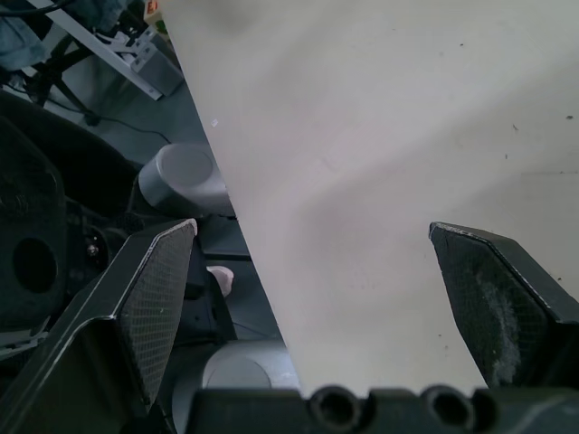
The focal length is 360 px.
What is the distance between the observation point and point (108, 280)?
6.6cm

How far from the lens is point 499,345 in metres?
0.07

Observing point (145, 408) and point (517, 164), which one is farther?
point (517, 164)

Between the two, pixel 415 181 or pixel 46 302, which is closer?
pixel 415 181

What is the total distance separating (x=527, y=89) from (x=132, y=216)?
0.34 m

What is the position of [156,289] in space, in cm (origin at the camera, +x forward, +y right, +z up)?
(7.4, -2.8, -1.6)

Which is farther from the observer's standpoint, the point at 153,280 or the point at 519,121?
the point at 519,121

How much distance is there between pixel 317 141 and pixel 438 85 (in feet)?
0.18

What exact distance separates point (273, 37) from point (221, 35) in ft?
0.14

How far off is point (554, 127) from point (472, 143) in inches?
0.96

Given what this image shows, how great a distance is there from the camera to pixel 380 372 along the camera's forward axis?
11.4 centimetres

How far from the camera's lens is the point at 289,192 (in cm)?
16.0

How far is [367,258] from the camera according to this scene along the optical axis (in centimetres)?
13.3

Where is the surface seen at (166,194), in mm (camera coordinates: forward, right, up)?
(404, -138, 22)

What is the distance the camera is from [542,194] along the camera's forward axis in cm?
11.0

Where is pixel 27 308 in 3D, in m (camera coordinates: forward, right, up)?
(0.179, -0.133, -0.049)

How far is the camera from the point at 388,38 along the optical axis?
0.16m

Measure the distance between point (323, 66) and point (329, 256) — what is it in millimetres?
93

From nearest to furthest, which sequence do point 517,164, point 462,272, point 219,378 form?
point 462,272 < point 517,164 < point 219,378

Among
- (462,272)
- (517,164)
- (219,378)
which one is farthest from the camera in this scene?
(219,378)

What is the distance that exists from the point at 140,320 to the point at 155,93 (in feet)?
5.32

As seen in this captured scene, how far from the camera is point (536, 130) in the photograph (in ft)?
0.38

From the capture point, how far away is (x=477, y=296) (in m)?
0.08
